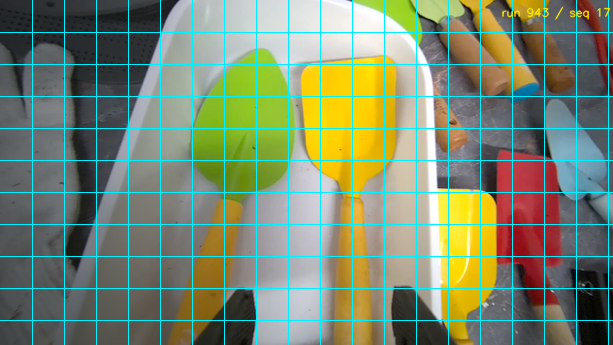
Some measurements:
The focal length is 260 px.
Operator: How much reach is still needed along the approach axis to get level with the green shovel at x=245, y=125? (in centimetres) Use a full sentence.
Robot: For the fingertips to be even with the green shovel at x=245, y=125, the arm must advance 11.5 cm.
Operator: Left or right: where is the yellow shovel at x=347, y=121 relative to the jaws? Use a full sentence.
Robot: To center on the yellow shovel at x=347, y=121, the arm must translate right.
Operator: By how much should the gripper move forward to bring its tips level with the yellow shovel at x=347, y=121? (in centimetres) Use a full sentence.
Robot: Moving straight along its axis, the tool tip reaches the level of the yellow shovel at x=347, y=121 after 13.1 cm.
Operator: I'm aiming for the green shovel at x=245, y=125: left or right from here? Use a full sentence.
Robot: Relative to the end effector, the green shovel at x=245, y=125 falls on the left.
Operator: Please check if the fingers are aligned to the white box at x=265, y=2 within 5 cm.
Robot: No.
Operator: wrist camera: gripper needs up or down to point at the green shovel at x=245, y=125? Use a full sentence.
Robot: In image space, the end effector points at the green shovel at x=245, y=125 after moving up.
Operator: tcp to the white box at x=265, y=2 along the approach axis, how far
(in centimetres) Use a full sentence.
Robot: Along the gripper's pointing direction, the white box at x=265, y=2 lies ahead of the fingertips by 12.8 cm.
